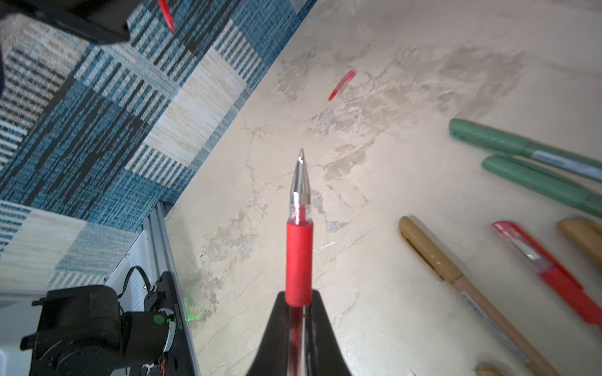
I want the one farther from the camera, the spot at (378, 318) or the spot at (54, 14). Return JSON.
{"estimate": "spot at (378, 318)"}

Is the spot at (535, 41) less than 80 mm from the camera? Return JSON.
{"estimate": false}

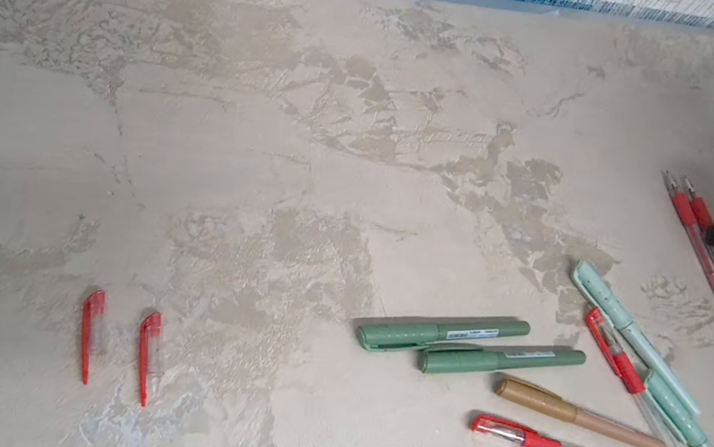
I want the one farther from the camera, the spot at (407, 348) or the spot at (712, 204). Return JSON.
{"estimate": "spot at (712, 204)"}

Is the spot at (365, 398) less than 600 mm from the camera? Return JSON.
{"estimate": true}

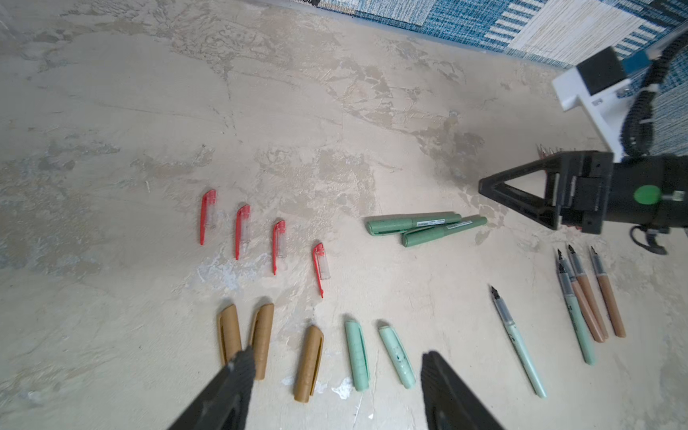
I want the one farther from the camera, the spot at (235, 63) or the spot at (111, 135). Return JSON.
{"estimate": "spot at (235, 63)"}

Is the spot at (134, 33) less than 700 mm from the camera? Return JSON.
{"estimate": true}

